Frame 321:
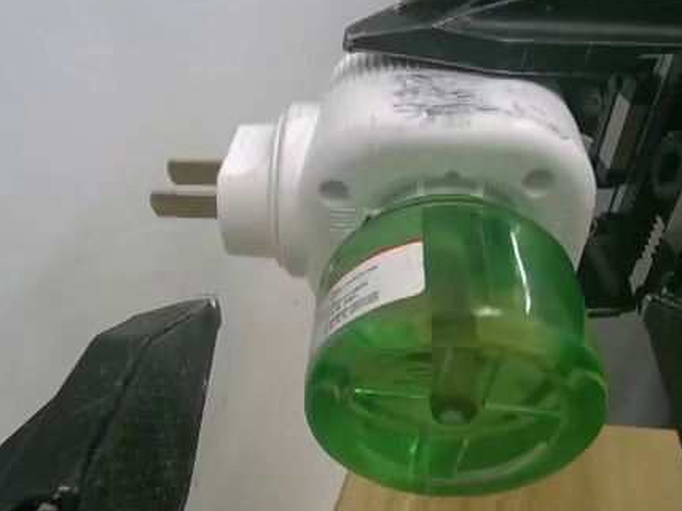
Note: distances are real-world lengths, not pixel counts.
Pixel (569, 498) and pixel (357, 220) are 427 millimetres apart.
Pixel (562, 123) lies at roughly 97 millimetres from the camera.
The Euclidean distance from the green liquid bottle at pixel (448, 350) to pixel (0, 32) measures 148 millimetres.
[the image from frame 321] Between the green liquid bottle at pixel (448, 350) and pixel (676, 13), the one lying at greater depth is pixel (676, 13).
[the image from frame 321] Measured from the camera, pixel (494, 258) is 85 millimetres away.
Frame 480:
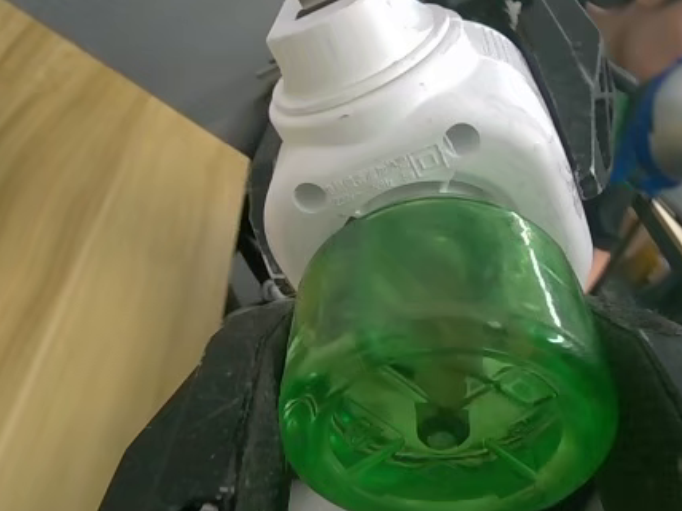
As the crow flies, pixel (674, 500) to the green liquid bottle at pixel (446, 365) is 27 millimetres.
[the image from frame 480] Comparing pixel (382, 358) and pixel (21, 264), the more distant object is pixel (21, 264).
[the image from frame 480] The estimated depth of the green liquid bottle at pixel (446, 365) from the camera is 71 millimetres.
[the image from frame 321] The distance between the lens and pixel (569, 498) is 449 millimetres.
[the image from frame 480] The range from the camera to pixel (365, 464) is 80 millimetres.
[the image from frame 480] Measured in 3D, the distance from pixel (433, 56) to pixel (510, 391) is 51 millimetres.
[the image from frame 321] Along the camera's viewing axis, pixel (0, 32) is 165 millimetres out.
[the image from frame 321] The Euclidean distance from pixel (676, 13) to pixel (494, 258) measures 58 millimetres.
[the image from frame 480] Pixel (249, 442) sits 65 millimetres from the camera.
